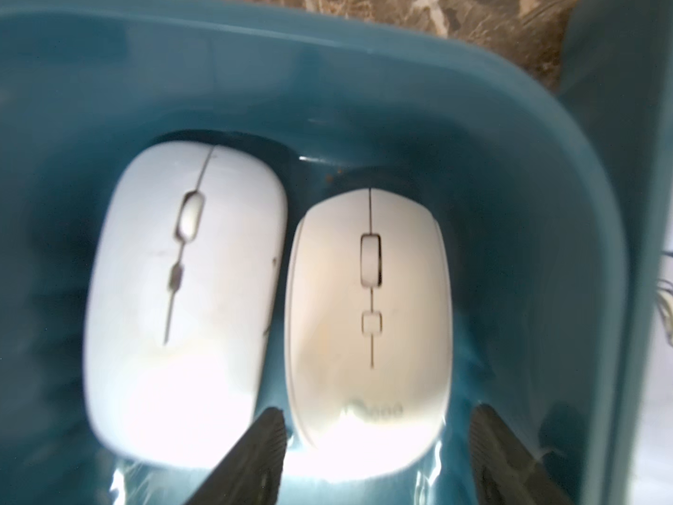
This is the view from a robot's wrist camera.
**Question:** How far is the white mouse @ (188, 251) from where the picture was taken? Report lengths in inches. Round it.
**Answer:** 4 in

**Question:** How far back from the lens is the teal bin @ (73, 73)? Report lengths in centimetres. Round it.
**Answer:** 7 cm

